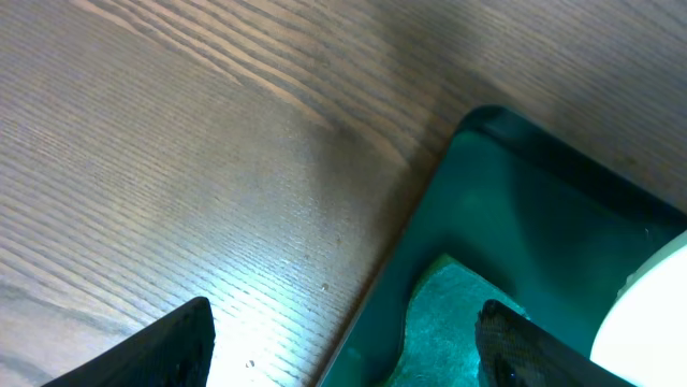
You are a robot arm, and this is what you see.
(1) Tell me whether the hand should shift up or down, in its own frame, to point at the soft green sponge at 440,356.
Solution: Move down.
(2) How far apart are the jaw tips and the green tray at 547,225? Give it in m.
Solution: I estimate 0.221 meters.
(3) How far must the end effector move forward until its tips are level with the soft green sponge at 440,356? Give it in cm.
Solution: 8.4 centimeters ahead.
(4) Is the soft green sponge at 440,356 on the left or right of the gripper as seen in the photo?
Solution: Right!
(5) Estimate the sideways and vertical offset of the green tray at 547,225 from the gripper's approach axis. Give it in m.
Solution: You'd move 0.150 meters right and 0.061 meters down.
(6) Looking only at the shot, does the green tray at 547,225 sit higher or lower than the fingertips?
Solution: The green tray at 547,225 is higher in the shot.
